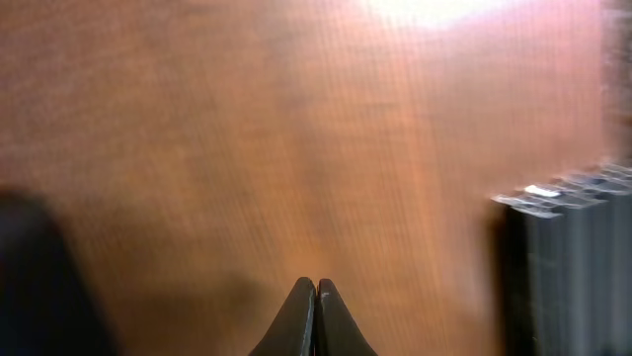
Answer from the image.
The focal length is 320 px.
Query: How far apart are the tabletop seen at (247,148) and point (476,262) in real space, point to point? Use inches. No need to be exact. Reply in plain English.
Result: The distance of the tabletop seen at (247,148) from point (476,262) is about 5 inches.
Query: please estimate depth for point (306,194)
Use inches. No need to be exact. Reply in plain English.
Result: From the viewpoint of this photo, point (306,194) is 5 inches away.
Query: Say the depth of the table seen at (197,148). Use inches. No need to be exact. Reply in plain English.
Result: The distance between the lens and the table seen at (197,148) is 5 inches.
